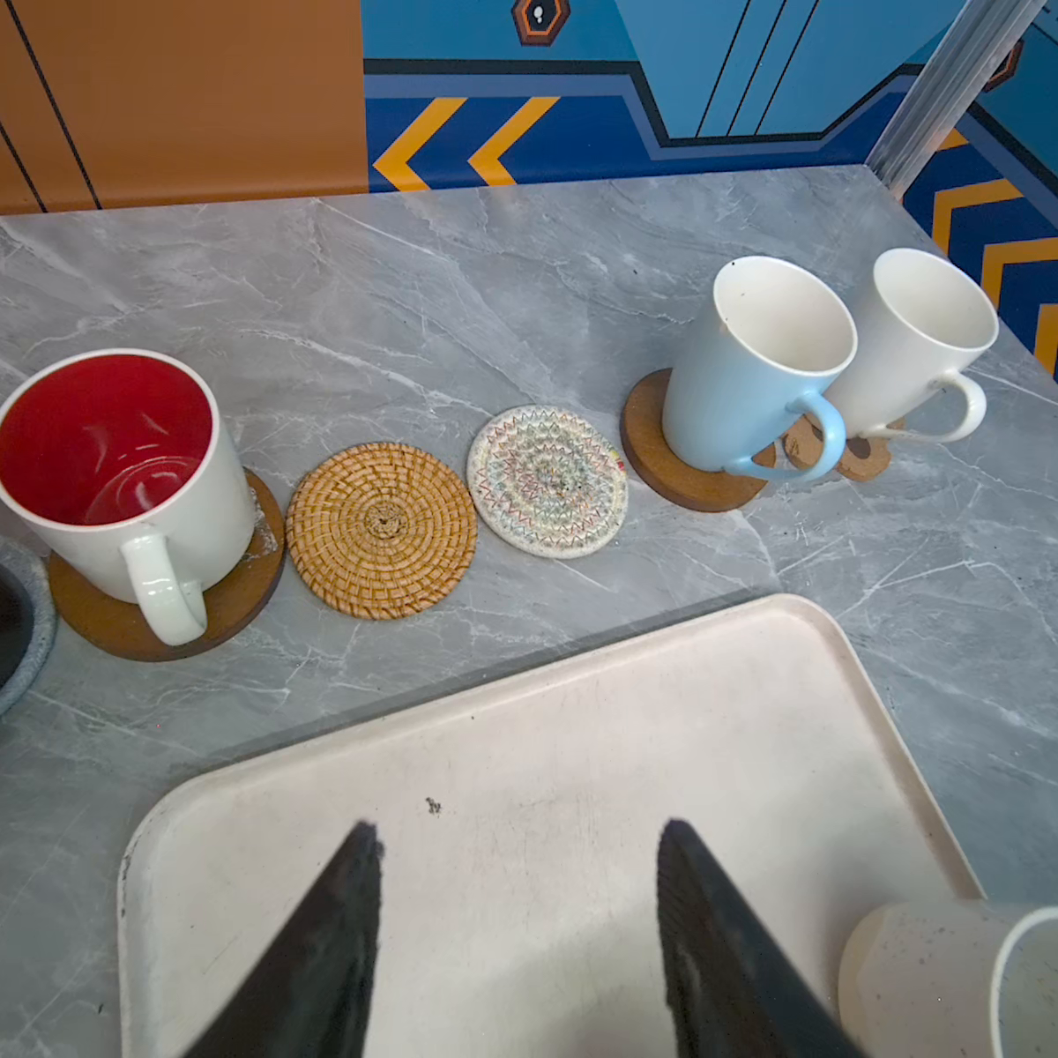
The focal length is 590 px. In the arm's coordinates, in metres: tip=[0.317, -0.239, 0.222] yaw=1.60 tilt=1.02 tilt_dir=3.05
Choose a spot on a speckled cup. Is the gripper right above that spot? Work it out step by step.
Speckled cup: pixel (969, 979)
Where the gripper would land: (427, 889)
Error right in the image ≈ 0.188 m
Error up in the image ≈ -0.028 m
Image right, in the arm's axes = (cos(yaw), sin(yaw)) = (cos(1.60), sin(1.60)) = (-0.029, 1.000)
Image up, in the arm's axes = (-sin(yaw), cos(yaw)) = (-1.000, -0.029)
Move = error right · image right + error up · image up = 0.188 · (-0.029, 1.000) + (-0.028) · (-1.000, -0.029) = (0.023, 0.189) m
Target = tip + move = (0.317, -0.239) + (0.023, 0.189) = (0.340, -0.050) m
Length of the move = √(0.023² + 0.189²) = 0.190 m
Lined up (within 0.02 m)? 0.190 ≥ 0.02, so no
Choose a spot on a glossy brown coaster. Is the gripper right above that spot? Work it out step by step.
Glossy brown coaster: pixel (111, 622)
Where the gripper would land: (427, 889)
Error right in the image ≈ -0.160 m
Error up in the image ≈ 0.105 m
Image right, in the arm's axes = (cos(yaw), sin(yaw)) = (cos(1.60), sin(1.60)) = (-0.029, 1.000)
Image up, in the arm's axes = (-sin(yaw), cos(yaw)) = (-1.000, -0.029)
Move = error right · image right + error up · image up = -0.160 · (-0.029, 1.000) + 0.105 · (-1.000, -0.029) = (-0.100, -0.163) m
Target = tip + move = (0.317, -0.239) + (-0.100, -0.163) = (0.217, -0.402) m
Length of the move = √((-0.100)² + (-0.163)²) = 0.191 m
Lined up (within 0.02 m)? 0.191 ≥ 0.02, so no
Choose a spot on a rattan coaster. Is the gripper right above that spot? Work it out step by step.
Rattan coaster: pixel (381, 523)
Where the gripper would land: (427, 889)
Error right in the image ≈ -0.040 m
Error up in the image ≈ 0.172 m
Image right, in the arm's axes = (cos(yaw), sin(yaw)) = (cos(1.60), sin(1.60)) = (-0.029, 1.000)
Image up, in the arm's axes = (-sin(yaw), cos(yaw)) = (-1.000, -0.029)
Move = error right · image right + error up · image up = -0.040 · (-0.029, 1.000) + 0.172 · (-1.000, -0.029) = (-0.171, -0.045) m
Target = tip + move = (0.317, -0.239) + (-0.171, -0.045) = (0.146, -0.284) m
Length of the move = √((-0.171)² + (-0.045)²) = 0.177 m
Lined up (within 0.02 m)? 0.177 ≥ 0.02, so no
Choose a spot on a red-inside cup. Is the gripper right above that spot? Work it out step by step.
Red-inside cup: pixel (105, 431)
Where the gripper would land: (427, 889)
Error right in the image ≈ -0.166 m
Error up in the image ≈ 0.172 m
Image right, in the arm's axes = (cos(yaw), sin(yaw)) = (cos(1.60), sin(1.60)) = (-0.029, 1.000)
Image up, in the arm's axes = (-sin(yaw), cos(yaw)) = (-1.000, -0.029)
Move = error right · image right + error up · image up = -0.166 · (-0.029, 1.000) + 0.172 · (-1.000, -0.029) = (-0.167, -0.171) m
Target = tip + move = (0.317, -0.239) + (-0.167, -0.171) = (0.150, -0.410) m
Length of the move = √((-0.167)² + (-0.171)²) = 0.239 m
Lined up (within 0.02 m)? 0.239 ≥ 0.02, so no
